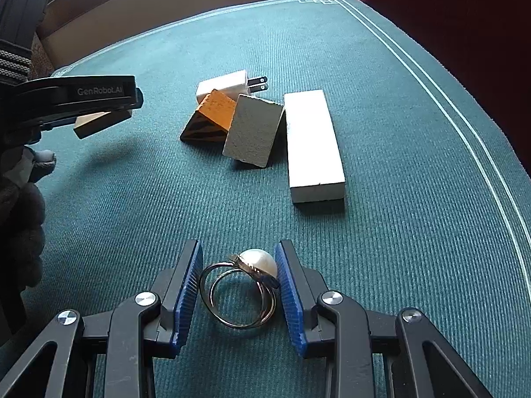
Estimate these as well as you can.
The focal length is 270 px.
How broad is the long white block at <316, 174>?
Answer:
about 2.9 cm
Could you estimate how far the pearl-like bead at <260, 259> is from the camera?
Answer:
about 11.0 cm
